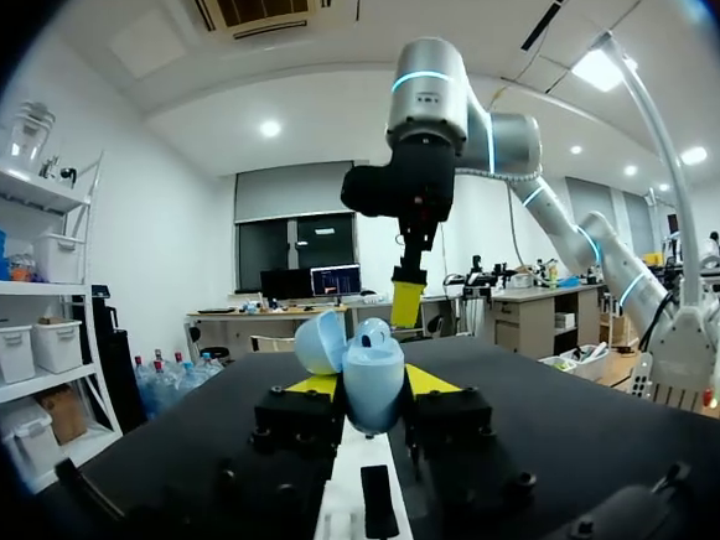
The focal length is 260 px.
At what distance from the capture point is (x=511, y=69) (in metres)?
1.346

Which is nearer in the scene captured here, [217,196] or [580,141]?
[580,141]

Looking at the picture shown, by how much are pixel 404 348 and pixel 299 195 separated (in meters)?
2.828

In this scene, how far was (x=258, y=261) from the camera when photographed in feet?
10.305

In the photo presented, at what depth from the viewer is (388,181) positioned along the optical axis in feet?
0.766

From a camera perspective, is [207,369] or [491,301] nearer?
[207,369]

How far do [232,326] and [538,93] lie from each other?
406.9cm

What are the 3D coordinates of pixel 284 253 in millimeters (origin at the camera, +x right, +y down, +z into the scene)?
(-942, -207, 3154)

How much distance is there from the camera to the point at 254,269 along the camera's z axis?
313.2 centimetres

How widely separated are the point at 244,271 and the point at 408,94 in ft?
10.761

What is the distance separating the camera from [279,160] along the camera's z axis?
9.353 feet

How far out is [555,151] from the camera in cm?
238.7

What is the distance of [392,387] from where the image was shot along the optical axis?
106 mm

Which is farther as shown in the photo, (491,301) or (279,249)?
(279,249)

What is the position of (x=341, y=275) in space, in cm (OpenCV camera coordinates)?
(-20.5, 6.1, 286.8)

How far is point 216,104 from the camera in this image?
5.244ft

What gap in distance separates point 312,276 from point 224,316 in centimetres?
108.8

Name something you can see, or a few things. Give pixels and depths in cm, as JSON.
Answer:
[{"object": "earbud case", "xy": [371, 374], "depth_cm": 10.4}]
